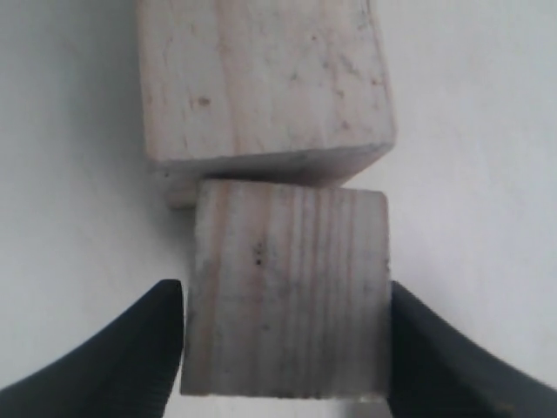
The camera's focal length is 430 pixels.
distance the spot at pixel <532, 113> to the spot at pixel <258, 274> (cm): 15.0
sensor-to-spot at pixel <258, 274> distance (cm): 10.2
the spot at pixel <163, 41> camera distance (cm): 9.9
